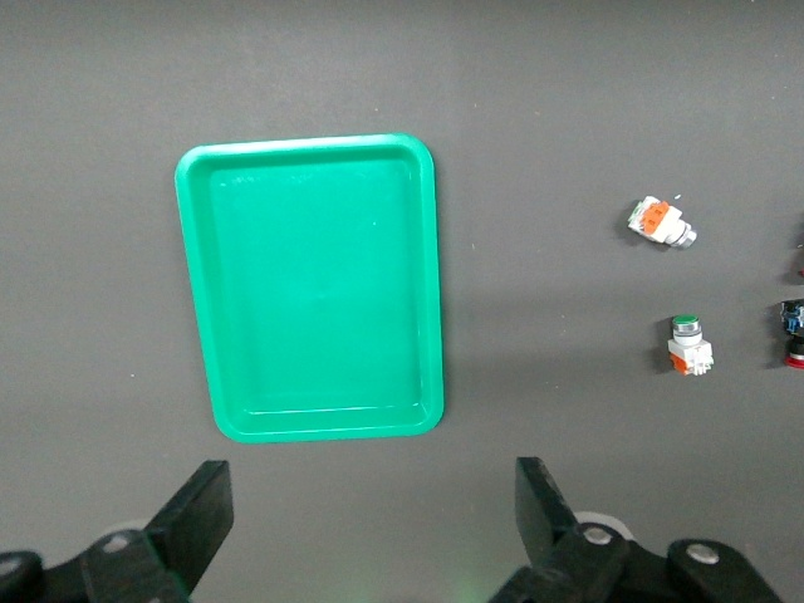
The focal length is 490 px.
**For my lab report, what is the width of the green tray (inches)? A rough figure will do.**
10 in.

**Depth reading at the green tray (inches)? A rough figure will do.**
21 in.

